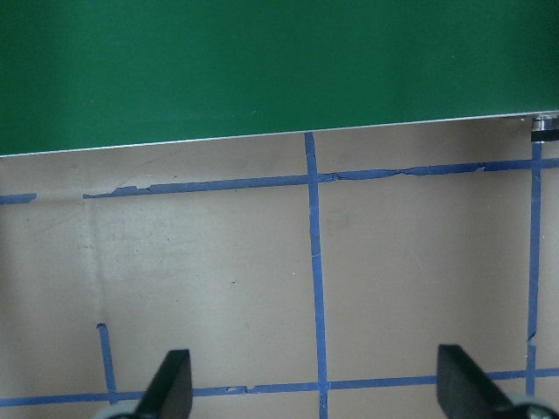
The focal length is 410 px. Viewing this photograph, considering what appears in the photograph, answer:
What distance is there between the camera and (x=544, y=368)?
0.462 meters

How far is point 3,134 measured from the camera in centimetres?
36.8

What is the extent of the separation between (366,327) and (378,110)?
0.245 meters

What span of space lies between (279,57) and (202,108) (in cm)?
8.1

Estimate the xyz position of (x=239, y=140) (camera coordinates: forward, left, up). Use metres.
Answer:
(0.430, 0.043, 0.074)

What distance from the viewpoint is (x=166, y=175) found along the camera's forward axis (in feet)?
1.434

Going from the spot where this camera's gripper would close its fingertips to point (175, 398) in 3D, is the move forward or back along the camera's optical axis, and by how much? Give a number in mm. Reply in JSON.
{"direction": "back", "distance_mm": 35}

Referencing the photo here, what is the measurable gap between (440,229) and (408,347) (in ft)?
0.462

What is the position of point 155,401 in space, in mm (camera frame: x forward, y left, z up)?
(112, 34, -53)

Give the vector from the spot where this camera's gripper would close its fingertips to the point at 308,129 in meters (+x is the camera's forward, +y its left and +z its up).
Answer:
(0.195, -0.013, 0.129)

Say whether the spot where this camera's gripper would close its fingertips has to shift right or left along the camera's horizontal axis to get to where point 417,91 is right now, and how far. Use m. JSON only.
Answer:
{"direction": "right", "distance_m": 0.106}

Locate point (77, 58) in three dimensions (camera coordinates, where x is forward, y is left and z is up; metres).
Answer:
(0.355, 0.178, 0.134)

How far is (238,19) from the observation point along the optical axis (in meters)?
0.345

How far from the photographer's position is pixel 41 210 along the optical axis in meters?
0.446

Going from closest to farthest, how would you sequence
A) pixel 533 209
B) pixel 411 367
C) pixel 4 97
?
pixel 4 97, pixel 533 209, pixel 411 367

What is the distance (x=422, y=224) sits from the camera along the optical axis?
0.440 meters

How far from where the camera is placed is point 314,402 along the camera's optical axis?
0.474 m

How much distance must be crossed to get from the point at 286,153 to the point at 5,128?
26.5cm

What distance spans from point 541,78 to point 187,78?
0.999 ft

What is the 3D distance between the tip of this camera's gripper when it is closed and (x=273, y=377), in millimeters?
338

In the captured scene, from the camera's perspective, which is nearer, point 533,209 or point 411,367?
point 533,209

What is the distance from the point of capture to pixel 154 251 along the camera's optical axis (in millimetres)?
451

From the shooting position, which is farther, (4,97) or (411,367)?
(411,367)

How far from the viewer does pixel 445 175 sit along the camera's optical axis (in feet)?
1.415

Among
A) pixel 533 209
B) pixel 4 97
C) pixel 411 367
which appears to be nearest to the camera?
pixel 4 97

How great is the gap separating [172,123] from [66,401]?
36.2 centimetres
